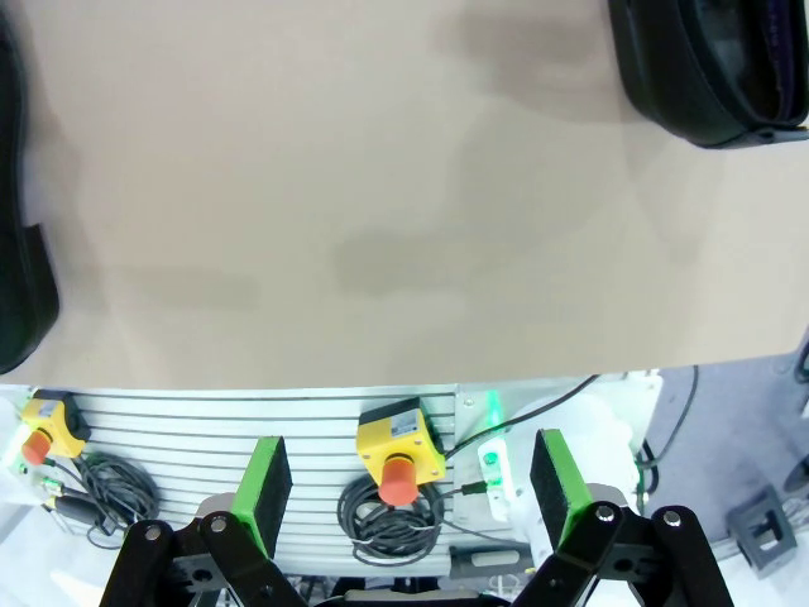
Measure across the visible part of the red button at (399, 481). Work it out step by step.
True size ≈ 3.2 cm
Edge pixels: (382, 481), (415, 481)
Apparent size = 415 − 382 = 33 px
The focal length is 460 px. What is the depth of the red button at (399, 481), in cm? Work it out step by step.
Distance from the camera = focal length × true size ÷ apparent size = 460 × 3.2 ÷ 33 = 44.6 cm
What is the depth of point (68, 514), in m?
0.577
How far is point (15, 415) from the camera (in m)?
0.494
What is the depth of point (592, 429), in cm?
43.7
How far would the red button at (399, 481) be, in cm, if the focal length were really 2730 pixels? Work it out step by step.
Distance from the camera = focal length × true size ÷ apparent size = 2730 × 3.2 ÷ 33 = 264.7 cm
